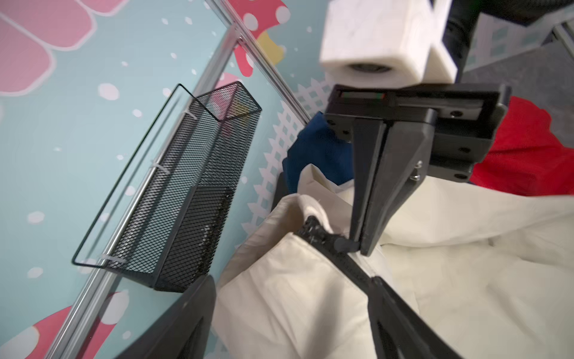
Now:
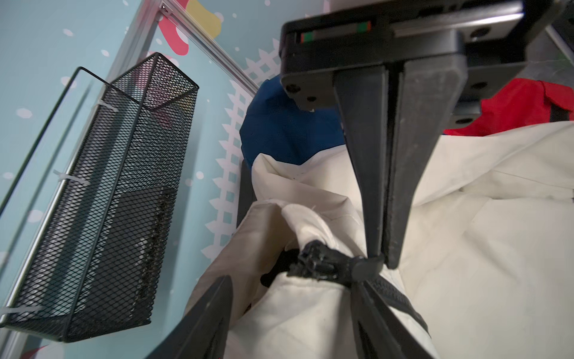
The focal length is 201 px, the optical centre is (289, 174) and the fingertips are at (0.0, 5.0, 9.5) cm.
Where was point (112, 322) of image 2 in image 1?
[179, 285]
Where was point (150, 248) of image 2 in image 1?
[210, 234]
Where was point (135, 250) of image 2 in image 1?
[200, 233]
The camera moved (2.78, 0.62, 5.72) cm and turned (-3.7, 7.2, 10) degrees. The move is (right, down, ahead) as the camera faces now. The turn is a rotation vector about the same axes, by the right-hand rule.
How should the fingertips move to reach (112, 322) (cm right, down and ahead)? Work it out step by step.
Match in image 1: (179, 285)
Lens distortion: small
With the camera's turn undone = (179, 285) rotated by (3.7, -7.2, -10) degrees = (170, 296)
Disparity in x = 170 − 112 = 58 px
Pixels from centre = 170 − 289 = -119 px
Depth = (focal length × move right − pixels from centre × move ahead) ÷ disparity = (201 × 2.78 − (-119) × 5.72) ÷ 58 = (558.78 − (-680.68)) ÷ 58 = 1239.46 ÷ 58 = 21.4 cm
Right of the camera ≈ -19.0 cm
Down from the camera ≈ 14.9 cm
Offset = (right, down, depth) − fingertips = (-19.0, 14.9, 21.4) − (0.0, 5.0, 9.5) = (-19.0, 9.9, 11.9) cm
Between the fingers? no
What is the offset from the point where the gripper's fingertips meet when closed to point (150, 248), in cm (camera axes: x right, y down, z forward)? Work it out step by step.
Match in image 1: (210, 234)
Lens distortion: small
With the camera's turn undone = (210, 234) rotated by (3.7, -7.2, -10) degrees = (192, 238)
Disparity in x = 192 − 150 = 42 px
Pixels from centre = 192 − 289 = -97 px
Depth = (focal length × move right − pixels from centre × move ahead) ÷ disparity = (201 × 2.78 − (-97) × 5.72) ÷ 42 = (558.78 − (-554.84)) ÷ 42 = 1113.62 ÷ 42 = 26.5 cm
Right of the camera ≈ -18.4 cm
Down from the camera ≈ 9.1 cm
Offset = (right, down, depth) − fingertips = (-18.4, 9.1, 26.5) − (0.0, 5.0, 9.5) = (-18.4, 4.1, 17.0) cm
Between the fingers? no
